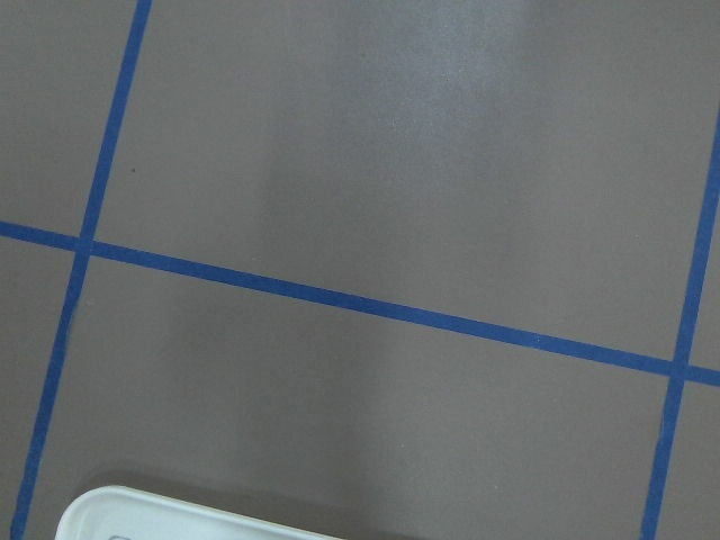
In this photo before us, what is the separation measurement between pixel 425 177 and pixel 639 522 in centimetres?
26.5

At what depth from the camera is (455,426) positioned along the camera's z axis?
341 mm

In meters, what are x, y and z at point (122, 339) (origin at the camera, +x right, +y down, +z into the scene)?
(-0.160, 0.048, 0.349)

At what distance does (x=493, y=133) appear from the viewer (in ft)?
1.15

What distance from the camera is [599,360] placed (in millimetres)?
341

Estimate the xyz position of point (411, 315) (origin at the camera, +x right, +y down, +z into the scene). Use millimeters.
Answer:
(34, 32, 345)

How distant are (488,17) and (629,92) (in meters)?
0.11

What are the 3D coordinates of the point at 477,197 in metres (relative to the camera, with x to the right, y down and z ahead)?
(0.078, -0.047, 0.347)

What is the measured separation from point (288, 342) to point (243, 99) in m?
0.17

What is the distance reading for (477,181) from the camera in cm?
34.8

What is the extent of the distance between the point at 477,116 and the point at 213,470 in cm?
29.5

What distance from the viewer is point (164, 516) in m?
0.34

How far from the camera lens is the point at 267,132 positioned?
353 mm

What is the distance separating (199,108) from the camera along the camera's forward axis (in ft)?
1.16

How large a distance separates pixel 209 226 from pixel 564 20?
27.8cm

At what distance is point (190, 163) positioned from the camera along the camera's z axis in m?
0.35

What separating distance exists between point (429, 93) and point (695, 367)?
0.25m

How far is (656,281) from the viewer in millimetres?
342
